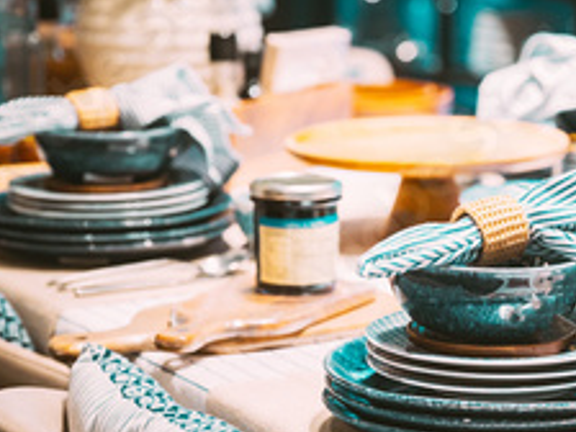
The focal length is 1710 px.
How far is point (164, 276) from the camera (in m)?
1.959
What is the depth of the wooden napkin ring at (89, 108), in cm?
211.3
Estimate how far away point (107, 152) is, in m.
2.076
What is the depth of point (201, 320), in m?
1.748
